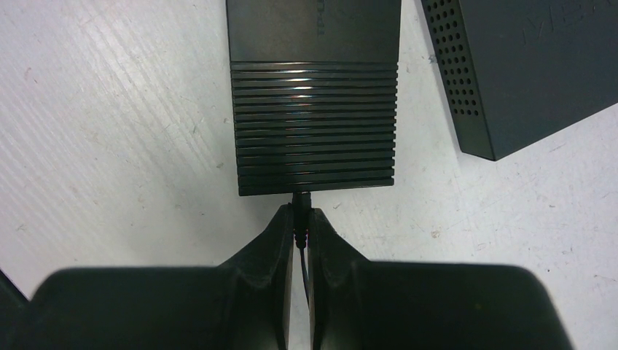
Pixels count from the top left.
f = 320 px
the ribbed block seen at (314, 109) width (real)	6 centimetres.
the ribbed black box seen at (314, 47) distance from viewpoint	12 centimetres.
